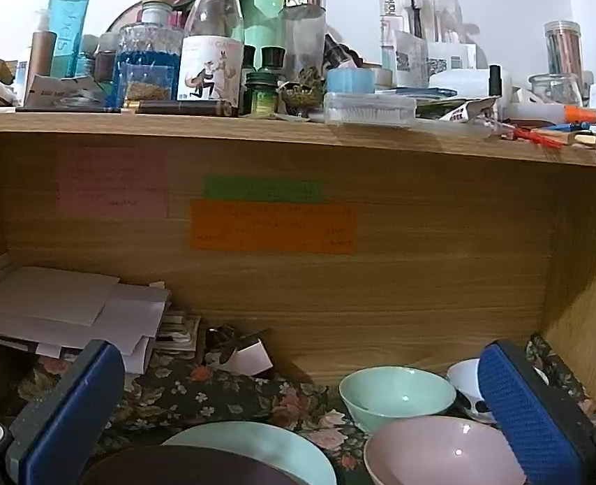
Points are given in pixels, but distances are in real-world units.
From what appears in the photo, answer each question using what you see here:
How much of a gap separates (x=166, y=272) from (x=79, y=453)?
45.9 centimetres

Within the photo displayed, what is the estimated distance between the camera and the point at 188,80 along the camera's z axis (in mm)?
308

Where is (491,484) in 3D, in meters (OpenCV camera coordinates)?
(0.189, 0.241, 0.343)

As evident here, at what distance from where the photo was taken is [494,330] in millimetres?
596

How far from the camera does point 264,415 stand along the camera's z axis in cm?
46.3

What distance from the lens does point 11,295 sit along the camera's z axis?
1.326ft

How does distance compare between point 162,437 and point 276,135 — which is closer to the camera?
point 276,135

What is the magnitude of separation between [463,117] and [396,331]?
0.344m

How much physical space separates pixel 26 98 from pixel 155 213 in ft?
0.809

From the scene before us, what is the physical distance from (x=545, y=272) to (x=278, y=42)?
513 mm

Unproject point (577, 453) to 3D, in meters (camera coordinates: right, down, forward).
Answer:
(0.052, 0.040, 0.060)

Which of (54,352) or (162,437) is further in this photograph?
(162,437)

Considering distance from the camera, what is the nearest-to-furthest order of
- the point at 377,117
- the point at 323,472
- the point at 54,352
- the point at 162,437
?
the point at 377,117 → the point at 54,352 → the point at 323,472 → the point at 162,437

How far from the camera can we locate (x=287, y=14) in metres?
0.384

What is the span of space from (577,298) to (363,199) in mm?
344

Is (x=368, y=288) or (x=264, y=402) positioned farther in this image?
(x=368, y=288)

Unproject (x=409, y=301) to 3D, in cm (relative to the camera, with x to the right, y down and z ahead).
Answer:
(15.1, 8.1, 56.8)

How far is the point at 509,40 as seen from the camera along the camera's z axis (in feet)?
1.729

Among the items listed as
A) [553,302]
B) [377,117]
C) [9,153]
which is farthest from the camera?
[553,302]

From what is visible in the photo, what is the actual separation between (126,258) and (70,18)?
29.5 cm

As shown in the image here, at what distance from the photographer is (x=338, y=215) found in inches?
20.93

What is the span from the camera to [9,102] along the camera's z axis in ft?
0.982

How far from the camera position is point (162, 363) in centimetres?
40.7
